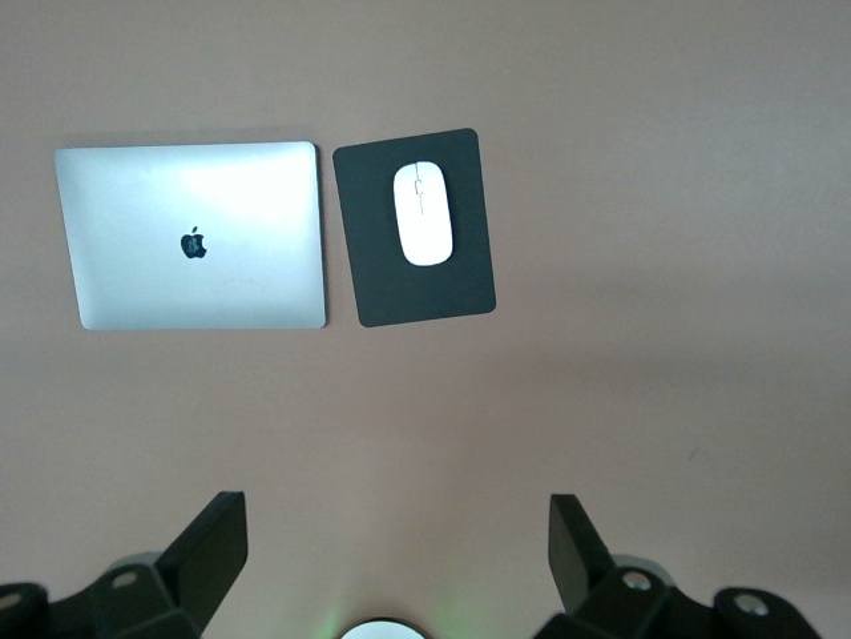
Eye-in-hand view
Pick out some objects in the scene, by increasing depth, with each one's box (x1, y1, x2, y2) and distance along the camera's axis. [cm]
white computer mouse: [394, 161, 453, 266], 57.1 cm
silver laptop: [56, 141, 326, 330], 59.6 cm
black mouse pad: [334, 129, 496, 326], 60.6 cm

